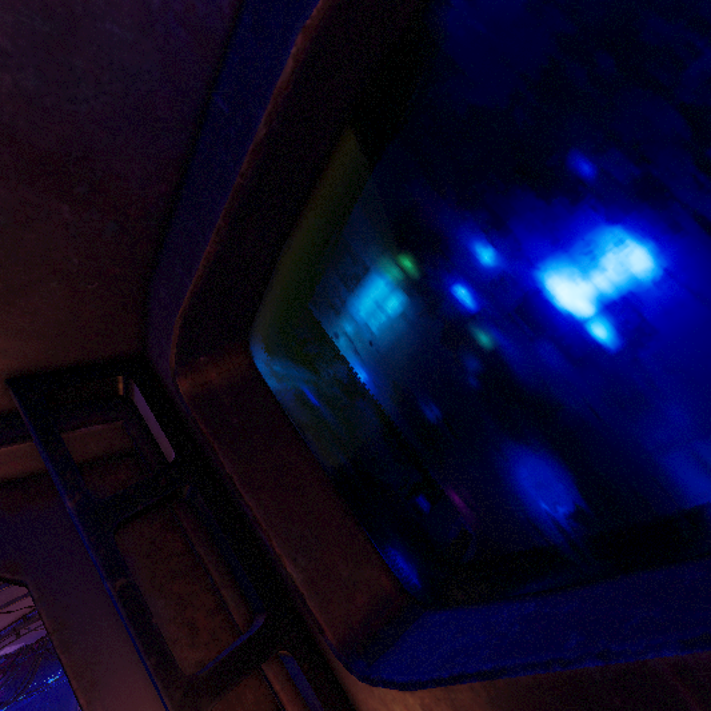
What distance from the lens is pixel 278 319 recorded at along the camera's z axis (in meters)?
1.28

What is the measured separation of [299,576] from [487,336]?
0.86 meters

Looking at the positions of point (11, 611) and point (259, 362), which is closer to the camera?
point (259, 362)

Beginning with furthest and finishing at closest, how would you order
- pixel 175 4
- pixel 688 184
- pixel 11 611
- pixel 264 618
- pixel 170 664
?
pixel 11 611
pixel 264 618
pixel 170 664
pixel 175 4
pixel 688 184

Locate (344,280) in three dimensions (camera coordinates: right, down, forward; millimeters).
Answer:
(-29, -176, 1041)

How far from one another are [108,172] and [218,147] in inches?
9.6

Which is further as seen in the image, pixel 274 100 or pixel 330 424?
pixel 330 424

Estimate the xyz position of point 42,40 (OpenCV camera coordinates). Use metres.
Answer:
(-0.51, -0.50, 0.69)

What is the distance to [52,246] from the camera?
97cm

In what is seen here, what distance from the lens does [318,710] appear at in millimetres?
1153

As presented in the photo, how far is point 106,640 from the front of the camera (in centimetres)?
147

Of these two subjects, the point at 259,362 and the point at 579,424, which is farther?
the point at 259,362

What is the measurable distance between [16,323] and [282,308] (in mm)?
715

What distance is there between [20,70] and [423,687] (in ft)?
4.46

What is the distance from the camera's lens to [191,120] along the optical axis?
888 millimetres

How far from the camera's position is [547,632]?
2.47ft

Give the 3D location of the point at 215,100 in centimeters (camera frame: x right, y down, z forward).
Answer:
(-28, -50, 86)

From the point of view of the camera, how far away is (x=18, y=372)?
4.15 feet

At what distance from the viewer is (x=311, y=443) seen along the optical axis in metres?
1.37

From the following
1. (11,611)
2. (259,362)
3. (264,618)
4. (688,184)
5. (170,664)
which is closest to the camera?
(688,184)

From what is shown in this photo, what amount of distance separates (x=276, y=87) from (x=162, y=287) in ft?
1.97

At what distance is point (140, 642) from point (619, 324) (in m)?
1.32

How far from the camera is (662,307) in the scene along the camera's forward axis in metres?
0.69
